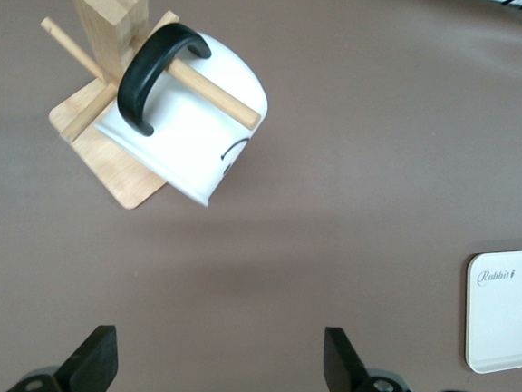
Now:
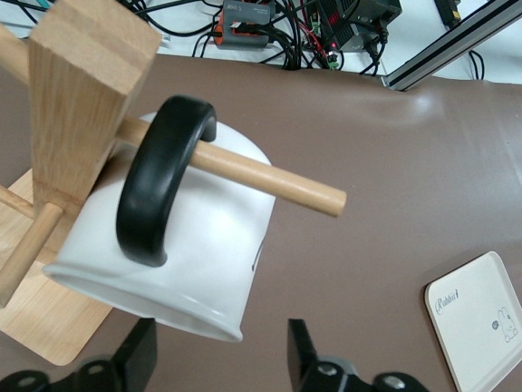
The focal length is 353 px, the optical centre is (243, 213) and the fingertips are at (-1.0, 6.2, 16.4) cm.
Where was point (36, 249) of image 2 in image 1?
[96, 112]
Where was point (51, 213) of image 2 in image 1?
[110, 90]
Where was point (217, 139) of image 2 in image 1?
[212, 57]
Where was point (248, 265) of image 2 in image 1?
[216, 154]
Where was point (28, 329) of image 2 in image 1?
[110, 176]
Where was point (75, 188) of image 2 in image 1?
[118, 75]
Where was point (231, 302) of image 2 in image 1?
[194, 177]
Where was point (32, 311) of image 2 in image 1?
[114, 164]
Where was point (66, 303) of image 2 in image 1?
[137, 166]
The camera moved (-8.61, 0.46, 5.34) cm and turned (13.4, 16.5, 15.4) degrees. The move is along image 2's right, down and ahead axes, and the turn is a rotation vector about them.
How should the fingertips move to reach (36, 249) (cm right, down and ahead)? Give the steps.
Match in image 1: (96, 112)
Lens distortion: small
Corrected for the turn = (96, 112) rotated by (-13.4, -16.5, -15.4) degrees = (-52, 250)
Parallax in x = -52 - 36 = -88 px
Pixels from centre = -52 - 243 = -295 px
Depth = (focal length * move right - pixels from centre * move ahead) / parallax = (353 * (-8.61) - (-295) * 5.34) / (-88) = (-3039.33 - (-1575.3)) / (-88) = -1464.03 / (-88) = 16.6 cm
Right of the camera = (x - centre x) * depth / focal length = (36 - 243) * 16.6 / 353 = -9.7 cm
Down from the camera = (y - centre y) * depth / focal length = (249 - 213) * 16.6 / 353 = 1.7 cm
From the fingertips = (right, down, depth) - fingertips = (-9.7, 1.7, 16.6) - (-1.0, 6.2, 16.4) = (-8.7, -4.5, 0.2) cm
Between the fingers? no
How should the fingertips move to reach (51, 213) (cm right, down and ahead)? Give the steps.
Match in image 1: (110, 90)
Lens distortion: small
Corrected for the turn = (110, 90) rotated by (-13.4, -16.5, -15.4) degrees = (-36, 222)
Parallax in x = -36 - 51 = -87 px
Pixels from centre = -36 - 243 = -279 px
Depth = (focal length * move right - pixels from centre * move ahead) / parallax = (353 * (-8.61) - (-279) * 5.34) / (-87) = (-3039.33 - (-1489.86)) / (-87) = -1549.47 / (-87) = 17.8 cm
Right of the camera = (x - centre x) * depth / focal length = (51 - 243) * 17.8 / 353 = -9.7 cm
Down from the camera = (y - centre y) * depth / focal length = (213 - 213) * 17.8 / 353 = 0.0 cm
From the fingertips = (right, down, depth) - fingertips = (-9.7, 0.0, 17.8) - (-1.0, 6.2, 16.4) = (-8.7, -6.2, 1.4) cm
Between the fingers? no
